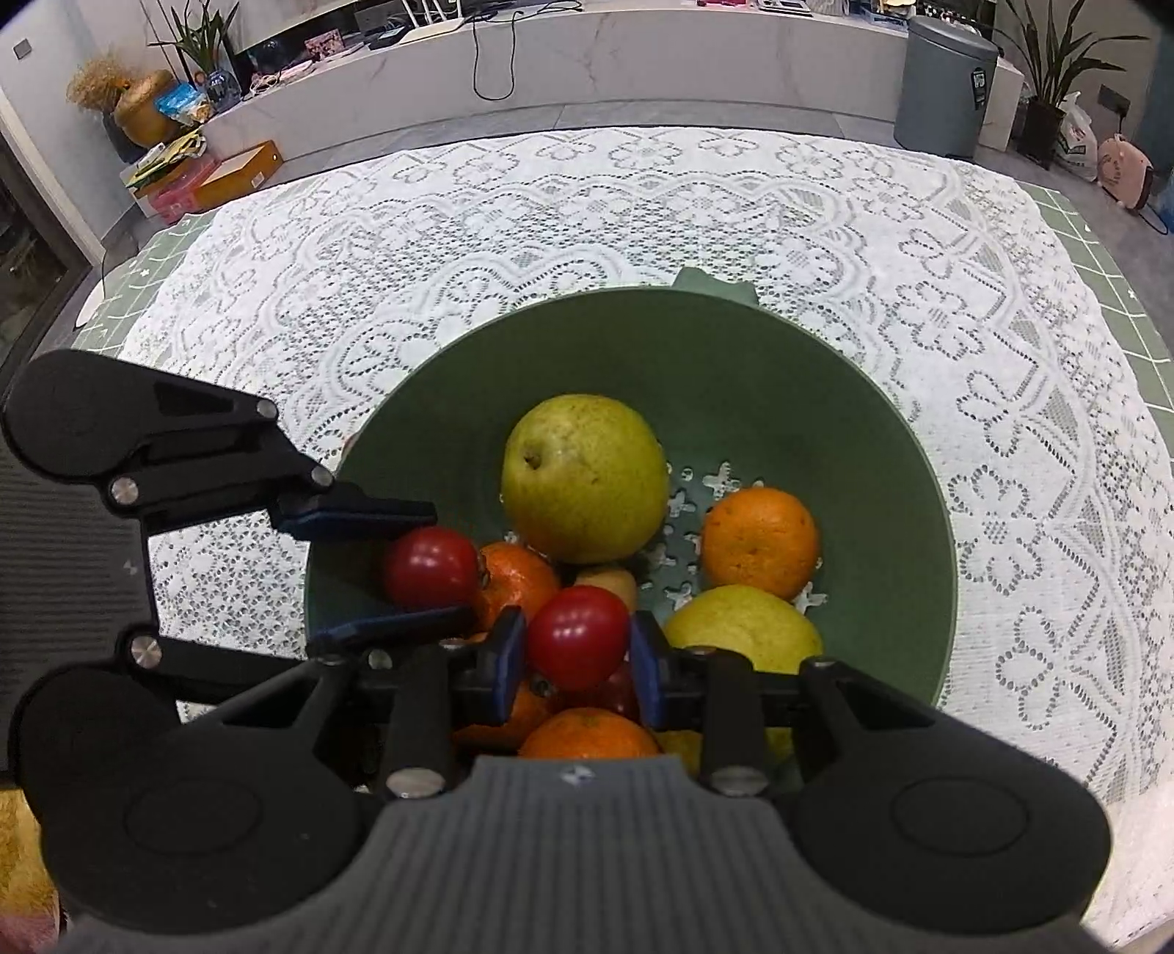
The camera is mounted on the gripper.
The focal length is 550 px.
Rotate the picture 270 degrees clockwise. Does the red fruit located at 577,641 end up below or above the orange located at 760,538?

below

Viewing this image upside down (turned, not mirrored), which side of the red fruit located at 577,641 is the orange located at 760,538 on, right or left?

left

